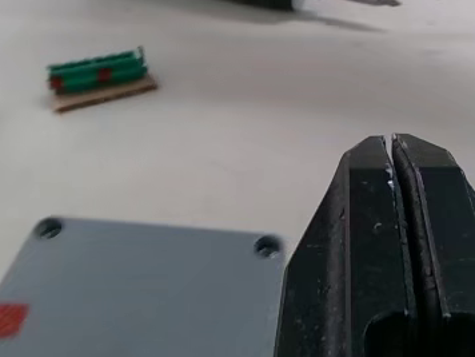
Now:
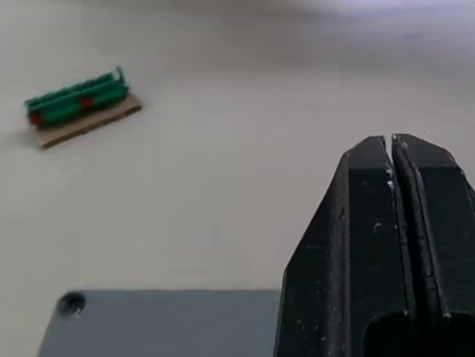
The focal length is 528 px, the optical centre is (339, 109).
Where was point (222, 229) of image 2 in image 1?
[215, 204]
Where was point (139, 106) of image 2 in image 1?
[154, 86]
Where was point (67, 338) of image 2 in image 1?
[41, 258]
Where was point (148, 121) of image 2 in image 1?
[161, 100]
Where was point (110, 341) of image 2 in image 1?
[81, 265]
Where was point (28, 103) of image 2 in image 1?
[50, 68]
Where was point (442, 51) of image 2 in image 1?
[458, 71]
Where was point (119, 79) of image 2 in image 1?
[139, 58]
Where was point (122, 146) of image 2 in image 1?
[132, 119]
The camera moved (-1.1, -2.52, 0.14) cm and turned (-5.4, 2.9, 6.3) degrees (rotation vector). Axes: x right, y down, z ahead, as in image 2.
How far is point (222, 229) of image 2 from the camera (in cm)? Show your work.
Match in image 1: (215, 204)
Lens distortion: small
Without the rotation = (215, 204) rotated by (5.4, -2.9, -6.3) degrees = (197, 169)
Shift in y = 169 - 229 = -60 px
Pixels from centre = 169 - 109 = 60 px
Depth = (focal length * move down - pixels from centre * move ahead) / shift = (528 * (-2.52) - 60 * 0.14) / (-60) = (-1330.56 - 8.4) / (-60) = -1338.96 / (-60) = 22.3 cm
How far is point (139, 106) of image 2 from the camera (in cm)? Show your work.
Match in image 1: (154, 86)
Lens distortion: small
Without the rotation = (154, 86) rotated by (5.4, -2.9, -6.3) degrees = (118, 58)
Shift in y = 58 - 106 = -48 px
Pixels from centre = 58 - 109 = -51 px
Depth = (focal length * move down - pixels from centre * move ahead) / shift = (528 * (-2.52) - (-51) * 0.14) / (-48) = (-1330.56 - (-7.14)) / (-48) = -1323.42 / (-48) = 27.6 cm
